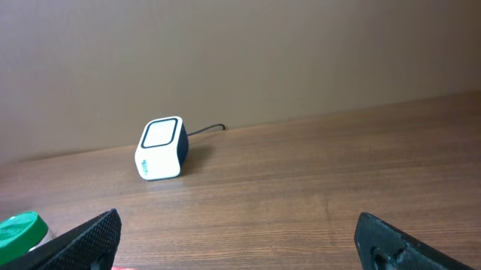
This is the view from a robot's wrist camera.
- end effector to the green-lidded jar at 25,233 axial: 13.9 centimeters.
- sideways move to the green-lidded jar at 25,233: Left by 25.4 centimeters.
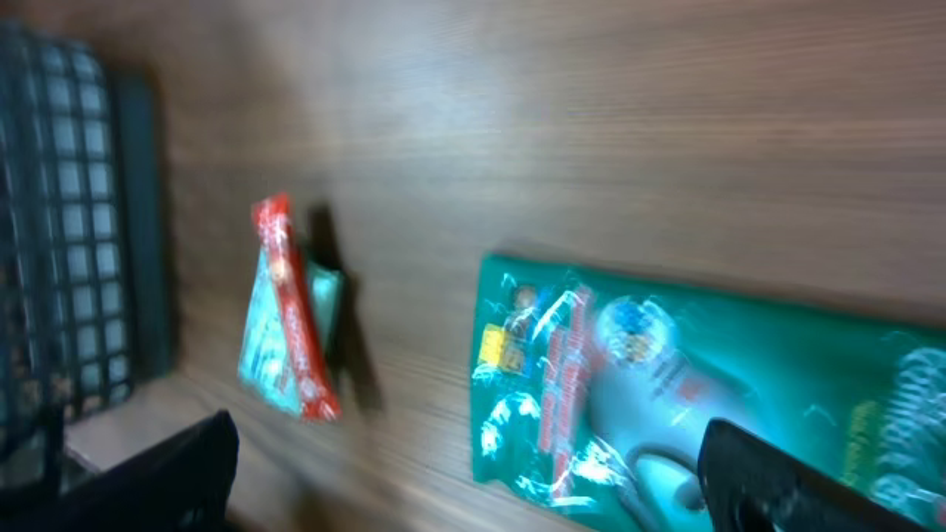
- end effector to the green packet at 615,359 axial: 11.8 centimeters.
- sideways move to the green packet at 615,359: Right by 6.9 centimeters.
